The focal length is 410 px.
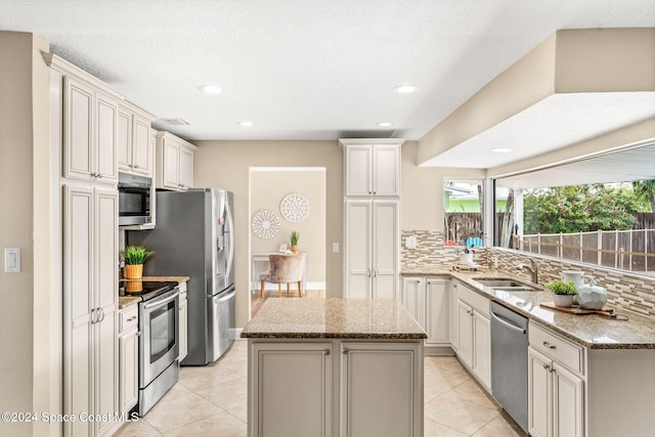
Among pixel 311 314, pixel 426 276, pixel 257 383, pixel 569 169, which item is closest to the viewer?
pixel 257 383

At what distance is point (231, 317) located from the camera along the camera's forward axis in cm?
476

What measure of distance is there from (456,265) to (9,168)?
4202 mm

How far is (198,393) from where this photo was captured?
352 centimetres

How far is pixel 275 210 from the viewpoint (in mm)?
8219

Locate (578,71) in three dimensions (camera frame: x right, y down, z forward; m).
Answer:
(1.20, -0.70, 1.96)

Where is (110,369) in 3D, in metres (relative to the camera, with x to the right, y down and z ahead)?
(-1.42, 0.99, 2.69)

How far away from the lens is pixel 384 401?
2.22 meters

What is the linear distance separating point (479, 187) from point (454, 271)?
1.16 meters

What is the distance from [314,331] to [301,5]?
1.61 m

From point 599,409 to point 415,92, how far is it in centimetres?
224

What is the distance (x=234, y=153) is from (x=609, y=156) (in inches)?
147

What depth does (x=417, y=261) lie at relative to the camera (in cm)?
495

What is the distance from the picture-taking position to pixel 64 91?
2266 millimetres

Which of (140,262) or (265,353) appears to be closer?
(265,353)

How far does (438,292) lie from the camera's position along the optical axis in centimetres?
442

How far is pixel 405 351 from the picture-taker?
7.34ft

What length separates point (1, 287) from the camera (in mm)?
2082

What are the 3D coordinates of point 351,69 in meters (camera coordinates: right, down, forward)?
(0.15, -0.92, 2.54)

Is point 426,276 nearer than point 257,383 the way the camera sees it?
No

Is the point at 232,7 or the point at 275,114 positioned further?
the point at 275,114

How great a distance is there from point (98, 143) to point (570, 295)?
319 centimetres

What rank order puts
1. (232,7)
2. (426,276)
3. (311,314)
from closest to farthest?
(232,7) → (311,314) → (426,276)
